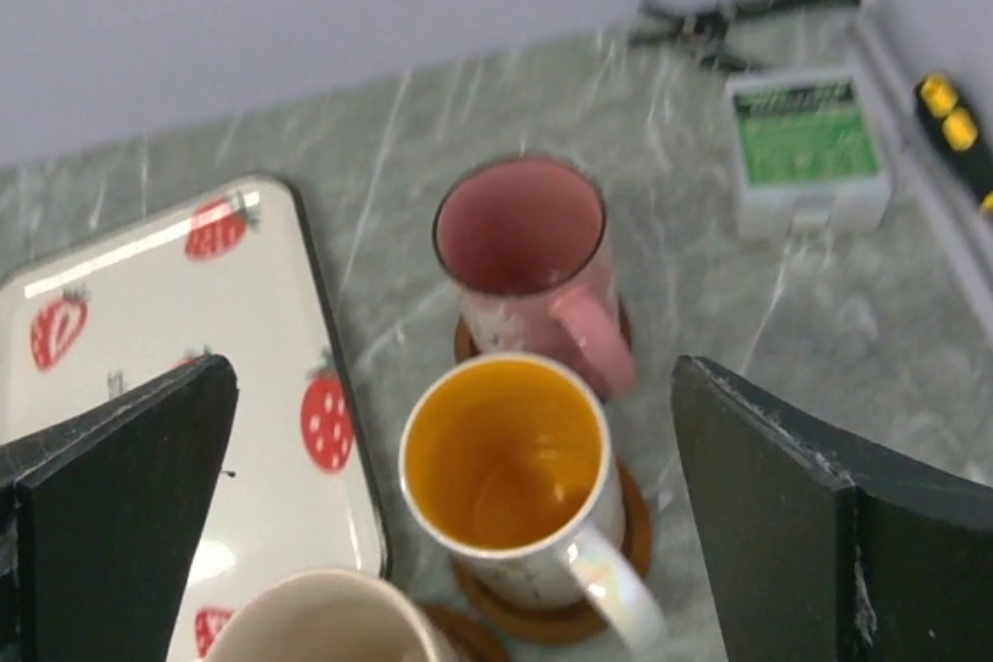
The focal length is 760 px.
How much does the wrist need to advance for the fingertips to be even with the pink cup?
19.9 cm
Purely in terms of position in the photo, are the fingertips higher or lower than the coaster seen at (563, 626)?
Higher
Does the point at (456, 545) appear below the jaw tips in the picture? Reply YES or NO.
YES
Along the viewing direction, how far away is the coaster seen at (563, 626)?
37.8 cm
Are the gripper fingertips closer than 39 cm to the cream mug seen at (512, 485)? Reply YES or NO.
YES
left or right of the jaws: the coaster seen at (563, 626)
Right
